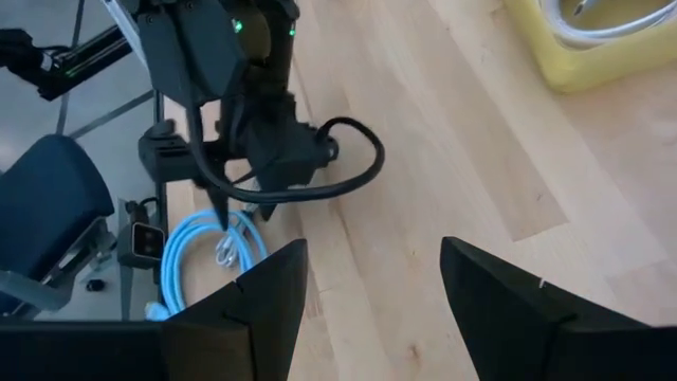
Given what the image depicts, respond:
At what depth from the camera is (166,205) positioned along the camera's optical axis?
1.556 ft

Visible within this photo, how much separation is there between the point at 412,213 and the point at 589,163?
6.48 inches

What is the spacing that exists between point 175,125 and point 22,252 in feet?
3.017

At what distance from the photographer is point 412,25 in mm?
433

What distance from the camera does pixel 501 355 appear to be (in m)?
0.073

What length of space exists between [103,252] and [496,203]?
125.2cm

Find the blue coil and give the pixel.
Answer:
(206, 254)

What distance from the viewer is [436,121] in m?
0.374

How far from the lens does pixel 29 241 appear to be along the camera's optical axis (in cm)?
103.7

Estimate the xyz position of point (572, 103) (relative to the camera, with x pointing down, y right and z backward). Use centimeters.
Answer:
(-8.7, 22.6, -32.9)

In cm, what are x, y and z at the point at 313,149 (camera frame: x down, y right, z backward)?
(-3.5, -2.1, -27.7)

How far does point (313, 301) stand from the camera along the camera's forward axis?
0.355 meters

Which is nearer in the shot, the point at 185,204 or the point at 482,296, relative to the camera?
the point at 482,296

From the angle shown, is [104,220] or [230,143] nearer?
[230,143]

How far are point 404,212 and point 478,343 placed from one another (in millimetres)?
271

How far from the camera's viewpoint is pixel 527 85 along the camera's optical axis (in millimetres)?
352

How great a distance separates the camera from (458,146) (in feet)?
1.166
